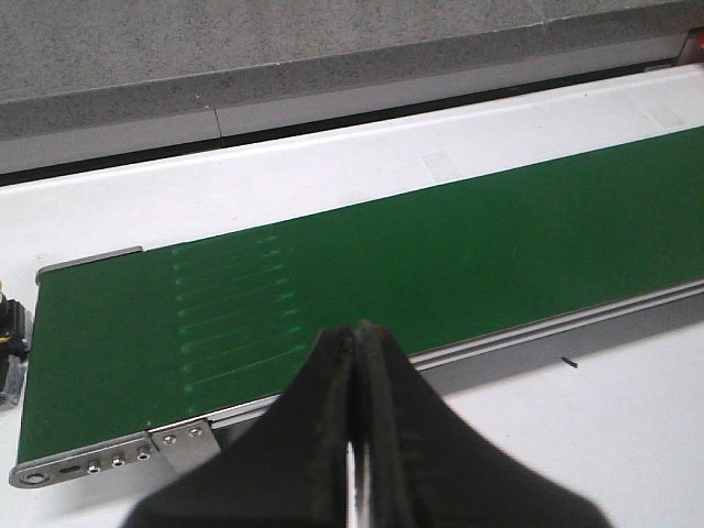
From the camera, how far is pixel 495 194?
0.45 m

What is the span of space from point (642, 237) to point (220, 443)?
345mm

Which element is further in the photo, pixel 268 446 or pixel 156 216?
pixel 156 216

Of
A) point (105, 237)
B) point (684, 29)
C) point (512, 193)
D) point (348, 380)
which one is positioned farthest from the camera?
point (684, 29)

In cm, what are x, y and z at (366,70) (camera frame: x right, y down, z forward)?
(1.5, -18.3, 58.6)

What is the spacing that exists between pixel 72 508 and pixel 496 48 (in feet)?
1.89

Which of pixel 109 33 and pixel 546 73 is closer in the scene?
pixel 109 33

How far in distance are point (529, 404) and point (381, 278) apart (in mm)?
143

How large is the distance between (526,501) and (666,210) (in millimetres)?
438

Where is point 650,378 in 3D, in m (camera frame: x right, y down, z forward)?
(0.224, 0.105, 0.410)

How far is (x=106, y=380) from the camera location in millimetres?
346

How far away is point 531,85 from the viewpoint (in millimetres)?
669

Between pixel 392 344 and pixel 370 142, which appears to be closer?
pixel 392 344

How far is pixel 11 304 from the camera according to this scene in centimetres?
42.1

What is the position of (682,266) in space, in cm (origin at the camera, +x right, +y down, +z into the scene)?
(23.7, 2.0, 39.2)

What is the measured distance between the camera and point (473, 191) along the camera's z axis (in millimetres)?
454

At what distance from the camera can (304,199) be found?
554 millimetres

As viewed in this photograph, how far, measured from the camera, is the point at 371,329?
0.12m

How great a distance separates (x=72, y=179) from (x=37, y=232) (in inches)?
3.02

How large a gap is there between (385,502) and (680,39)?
2.541ft

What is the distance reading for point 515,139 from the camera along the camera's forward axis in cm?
61.5

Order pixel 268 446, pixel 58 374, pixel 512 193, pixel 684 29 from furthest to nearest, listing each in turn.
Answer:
pixel 684 29 > pixel 512 193 > pixel 58 374 > pixel 268 446

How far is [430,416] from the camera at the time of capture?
78 mm
